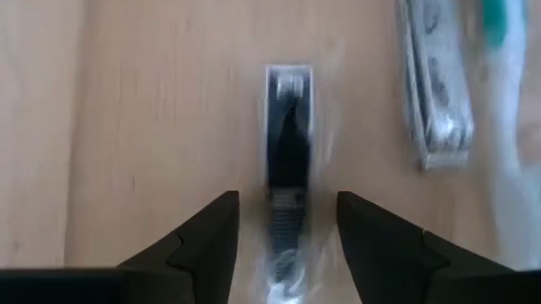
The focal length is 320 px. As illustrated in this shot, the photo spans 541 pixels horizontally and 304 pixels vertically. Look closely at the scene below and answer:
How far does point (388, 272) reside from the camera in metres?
0.073

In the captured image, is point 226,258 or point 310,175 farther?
point 310,175

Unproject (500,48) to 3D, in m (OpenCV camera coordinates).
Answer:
(0.081, -0.037, 0.114)

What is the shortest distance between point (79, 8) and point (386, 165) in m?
0.125

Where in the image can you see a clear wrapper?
[286,169]

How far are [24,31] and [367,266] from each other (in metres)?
0.141

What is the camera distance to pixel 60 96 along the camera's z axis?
0.114m

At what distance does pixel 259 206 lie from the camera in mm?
115

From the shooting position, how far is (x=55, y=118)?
0.114 meters

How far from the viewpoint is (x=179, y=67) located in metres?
0.115

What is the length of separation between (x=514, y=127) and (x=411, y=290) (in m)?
0.087

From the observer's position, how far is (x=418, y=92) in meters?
0.111

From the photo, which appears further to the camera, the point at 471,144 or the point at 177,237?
the point at 471,144

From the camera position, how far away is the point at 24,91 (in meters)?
0.114

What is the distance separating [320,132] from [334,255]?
0.044m

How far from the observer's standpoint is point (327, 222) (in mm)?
115

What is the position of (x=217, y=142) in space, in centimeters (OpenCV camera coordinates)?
(-1.9, -0.4, 11.5)

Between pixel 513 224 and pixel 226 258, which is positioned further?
pixel 513 224
